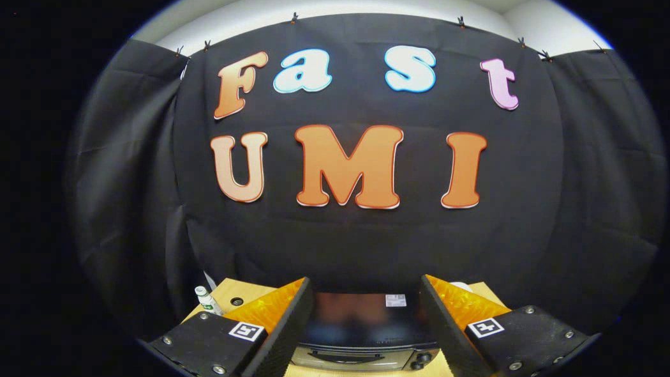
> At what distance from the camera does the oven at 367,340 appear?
271 millimeters
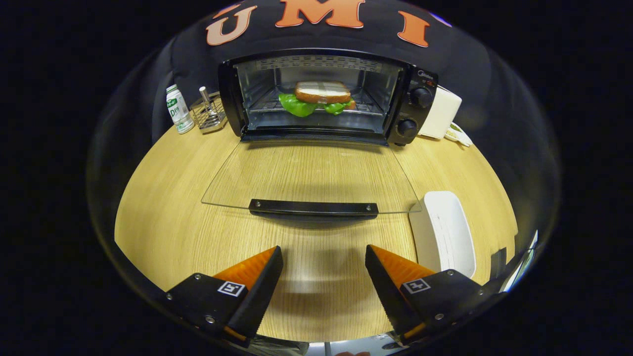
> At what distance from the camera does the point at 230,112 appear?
203 millimeters
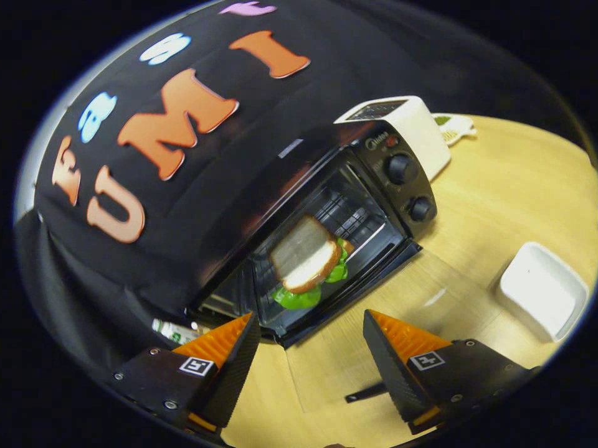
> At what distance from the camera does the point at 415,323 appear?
185 millimeters
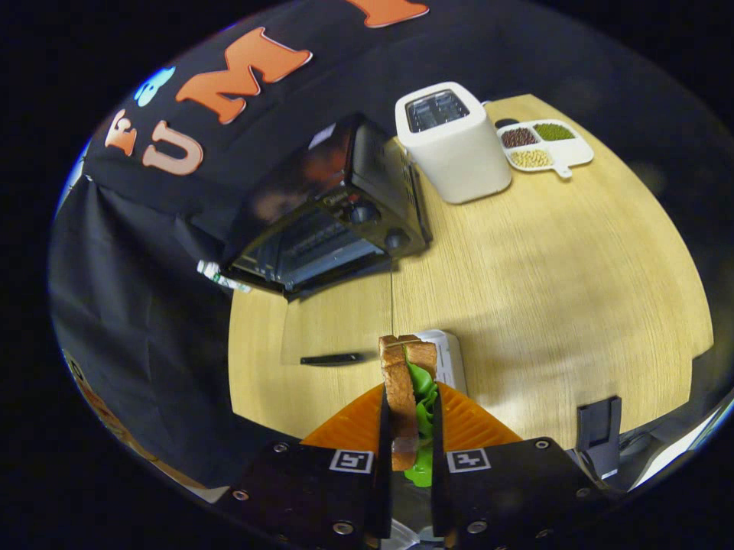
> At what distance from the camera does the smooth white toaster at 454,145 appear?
245 millimeters
